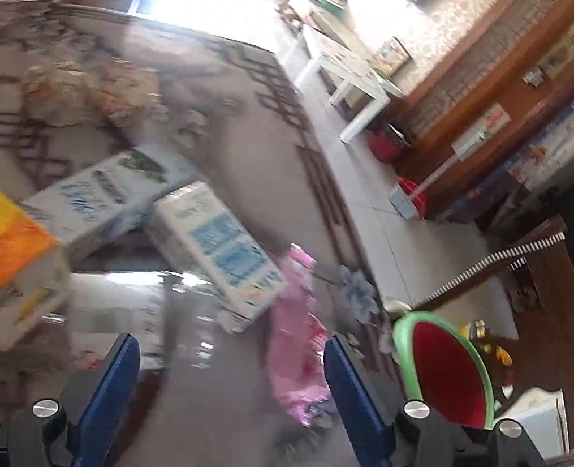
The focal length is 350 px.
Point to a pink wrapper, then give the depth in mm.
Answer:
(297, 360), 251 mm

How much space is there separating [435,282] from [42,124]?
210.9cm

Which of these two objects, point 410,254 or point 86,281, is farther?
point 410,254

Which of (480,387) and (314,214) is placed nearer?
(314,214)

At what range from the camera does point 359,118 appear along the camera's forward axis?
2.136 m

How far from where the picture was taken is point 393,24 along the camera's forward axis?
255.3cm

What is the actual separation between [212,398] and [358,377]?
167 mm

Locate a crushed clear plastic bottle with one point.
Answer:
[176, 320]

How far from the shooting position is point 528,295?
110.01 inches

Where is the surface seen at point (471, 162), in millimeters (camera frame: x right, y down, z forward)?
(1211, -464, 2008)

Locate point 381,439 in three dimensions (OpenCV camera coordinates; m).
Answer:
(0.025, 0.048, 0.071)

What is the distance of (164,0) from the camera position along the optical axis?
2.206 m

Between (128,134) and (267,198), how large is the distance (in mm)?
158

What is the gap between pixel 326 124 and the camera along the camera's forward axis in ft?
7.405

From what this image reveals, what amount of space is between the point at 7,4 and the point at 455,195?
245.0 centimetres

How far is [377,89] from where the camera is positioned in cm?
195.8

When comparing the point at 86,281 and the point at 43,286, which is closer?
the point at 43,286

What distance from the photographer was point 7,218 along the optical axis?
0.140 meters

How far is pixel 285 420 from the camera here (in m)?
0.243
